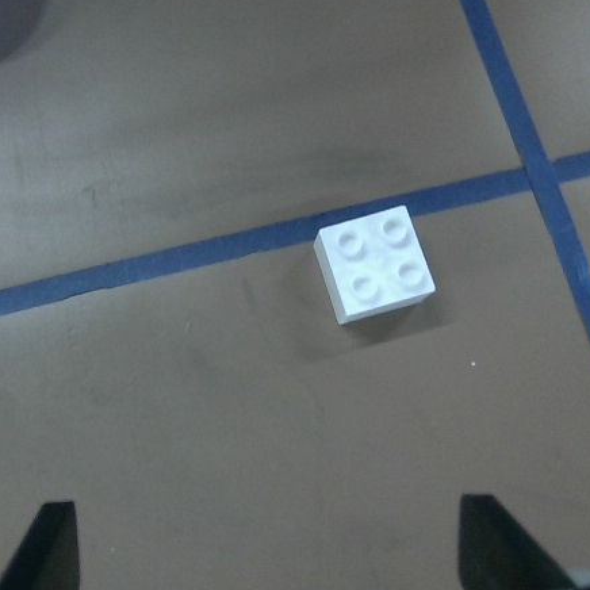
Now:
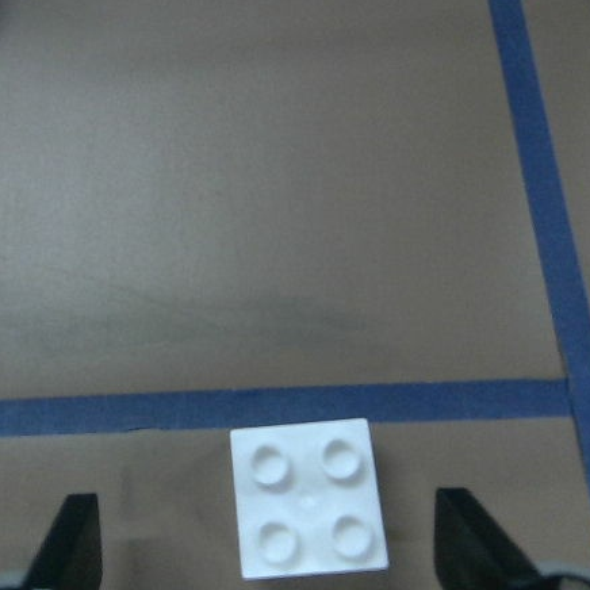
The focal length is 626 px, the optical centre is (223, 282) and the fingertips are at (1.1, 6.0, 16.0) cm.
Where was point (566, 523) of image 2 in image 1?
[539, 255]
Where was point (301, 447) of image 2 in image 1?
[367, 230]
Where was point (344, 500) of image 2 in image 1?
[401, 255]
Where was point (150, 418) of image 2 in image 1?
[254, 245]
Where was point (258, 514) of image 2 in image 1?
[349, 275]
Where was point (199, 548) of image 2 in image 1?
[306, 319]
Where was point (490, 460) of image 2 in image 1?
[484, 226]
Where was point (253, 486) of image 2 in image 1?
[342, 259]
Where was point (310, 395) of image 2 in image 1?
[360, 209]
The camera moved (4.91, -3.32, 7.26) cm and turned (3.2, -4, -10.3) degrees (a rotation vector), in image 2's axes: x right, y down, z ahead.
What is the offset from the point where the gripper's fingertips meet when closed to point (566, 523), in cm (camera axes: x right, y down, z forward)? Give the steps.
In image 1: (539, 255)
Lens distortion: small
With the camera's turn undone = (539, 255) rotated by (-3.2, 4, 10.3) degrees = (593, 353)
Disparity in y = 353 - 523 = -170 px
Pixels from centre = 353 - 282 = 71 px
Depth = (focal length · move down - pixels from centre · move ahead) / disparity = (626 · (-3.32) - 71 · 7.26) / (-170) = (-2078.32 - 515.46) / (-170) = -2593.78 / (-170) = 15.3 cm
Right of the camera = (x - centre x) · depth / focal length = (566 - 223) · 15.3 / 626 = 8.4 cm
Down from the camera = (y - centre y) · depth / focal length = (523 - 282) · 15.3 / 626 = 5.9 cm
From the fingertips = (right, down, depth) - fingertips = (8.4, 5.9, 15.3) - (1.1, 6.0, 16.0) = (7.3, -0.1, -0.7) cm
Is that point where the fingertips would close? no
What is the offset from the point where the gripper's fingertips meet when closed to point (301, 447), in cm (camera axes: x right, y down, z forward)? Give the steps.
In image 1: (367, 230)
Lens distortion: small
With the camera's turn undone = (367, 230) rotated by (-3.2, 4, 10.3) degrees = (417, 295)
Disparity in y = 295 - 447 = -152 px
Pixels from centre = 295 - 282 = 13 px
Depth = (focal length · move down - pixels from centre · move ahead) / disparity = (626 · (-3.32) - 13 · 7.26) / (-152) = (-2078.32 - 94.38) / (-152) = -2172.7 / (-152) = 14.3 cm
Right of the camera = (x - centre x) · depth / focal length = (301 - 223) · 14.3 / 626 = 1.8 cm
Down from the camera = (y - centre y) · depth / focal length = (447 - 282) · 14.3 / 626 = 3.8 cm
From the fingertips = (right, down, depth) - fingertips = (1.8, 3.8, 14.3) - (1.1, 6.0, 16.0) = (0.7, -2.2, -1.7) cm
Is that point where the fingertips would close? no
